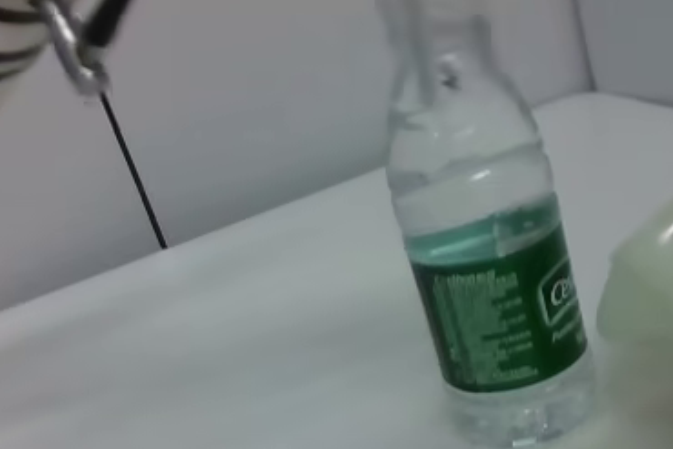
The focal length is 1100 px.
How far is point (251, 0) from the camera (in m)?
0.79
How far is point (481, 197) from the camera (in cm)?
38.8
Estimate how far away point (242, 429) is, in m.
0.51
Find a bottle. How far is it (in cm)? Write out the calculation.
Pixel: (470, 175)
Opposite edges: (389, 186), (544, 153)
Span in pixels = √((544 - 389)² + (186 - 153)²) = 158 px
Actual span ≈ 5.7 cm
Depth = focal length × actual span / span in pixels = 1100 × 5.7 / 158 = 39.7 cm
